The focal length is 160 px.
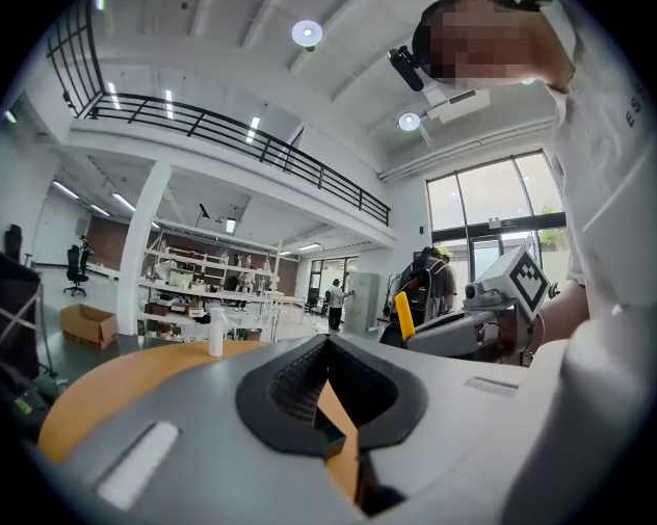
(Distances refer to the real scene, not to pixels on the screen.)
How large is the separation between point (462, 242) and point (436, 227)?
81.1 centimetres

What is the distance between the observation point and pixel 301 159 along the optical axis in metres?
2.976

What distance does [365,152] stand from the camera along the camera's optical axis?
13.245 ft

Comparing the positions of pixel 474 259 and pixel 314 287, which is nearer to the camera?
pixel 474 259

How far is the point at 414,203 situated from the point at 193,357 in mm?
5192

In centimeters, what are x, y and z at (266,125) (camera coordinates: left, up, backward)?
(183.9, 409.5, -359.8)

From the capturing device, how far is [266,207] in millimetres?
3037

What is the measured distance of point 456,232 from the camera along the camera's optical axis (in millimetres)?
3267

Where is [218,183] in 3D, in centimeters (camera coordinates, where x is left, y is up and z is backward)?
(161.9, 116.6, -189.4)

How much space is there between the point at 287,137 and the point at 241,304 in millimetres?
5720

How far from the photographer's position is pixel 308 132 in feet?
10.196

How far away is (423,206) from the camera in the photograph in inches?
152.86

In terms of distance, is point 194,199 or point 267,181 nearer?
point 267,181

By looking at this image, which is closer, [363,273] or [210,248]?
[363,273]

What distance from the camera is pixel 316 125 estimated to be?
307.0 centimetres

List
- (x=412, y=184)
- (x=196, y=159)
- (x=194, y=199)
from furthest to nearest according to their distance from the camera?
1. (x=412, y=184)
2. (x=194, y=199)
3. (x=196, y=159)

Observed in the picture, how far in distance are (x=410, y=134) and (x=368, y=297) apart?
4.995 metres

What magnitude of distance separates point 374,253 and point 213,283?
651.7cm

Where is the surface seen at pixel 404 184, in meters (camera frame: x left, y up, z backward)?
(-2.430, 2.476, -4.406)

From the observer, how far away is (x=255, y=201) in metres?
2.702

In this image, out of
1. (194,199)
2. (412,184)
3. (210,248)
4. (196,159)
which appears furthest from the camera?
(210,248)

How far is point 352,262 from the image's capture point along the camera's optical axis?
587.2 cm

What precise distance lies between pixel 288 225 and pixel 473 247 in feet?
15.298
